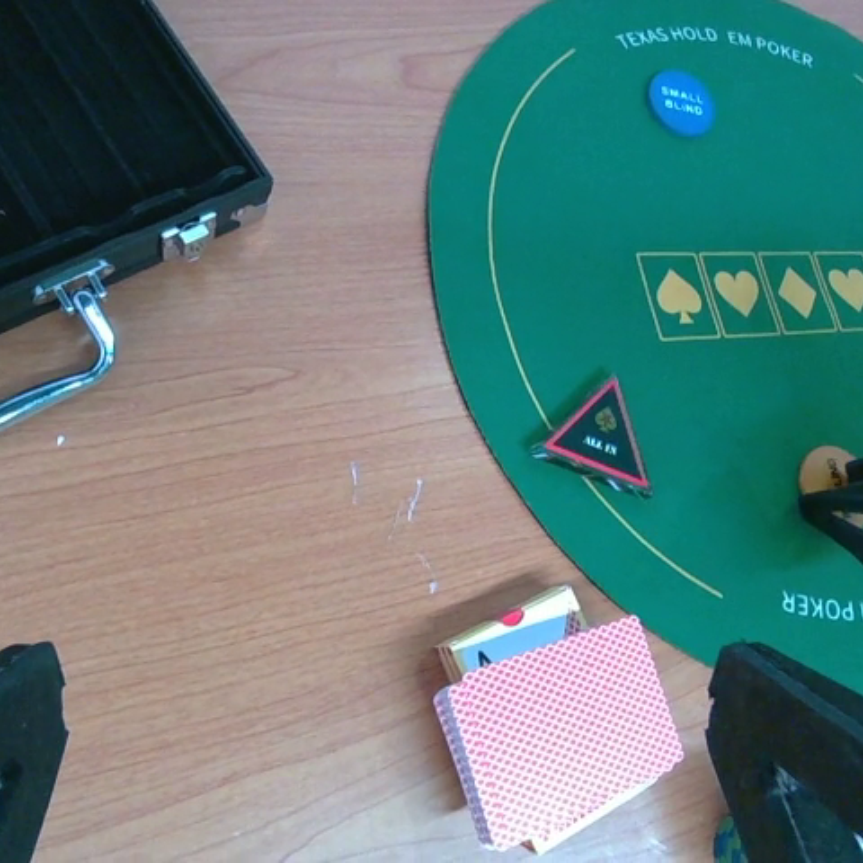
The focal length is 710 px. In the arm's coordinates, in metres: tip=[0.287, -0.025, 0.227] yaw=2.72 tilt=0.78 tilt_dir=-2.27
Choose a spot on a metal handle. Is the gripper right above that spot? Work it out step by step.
Metal handle: at (6, 412)
Spot straight below the gripper: (249, 668)
Gap right in the picture ~ -0.106 m
Gap up in the picture ~ 0.098 m
Picture right, in the arm's axes = (cos(yaw), sin(yaw)) = (cos(2.72), sin(2.72)) = (-0.912, 0.409)
Picture up, in the arm's axes = (-sin(yaw), cos(yaw)) = (-0.409, -0.912)
Move = gap right * picture right + gap up * picture up = -0.106 * (-0.912, 0.409) + 0.098 * (-0.409, -0.912) = (0.057, -0.133) m
Target = tip + move = (0.287, -0.025) + (0.057, -0.133) = (0.344, -0.158) m
Distance to move = sqrt(0.057**2 + (-0.133)**2) = 0.145 m
Lined up (within 0.02 m)? 0.145 >= 0.02, so no
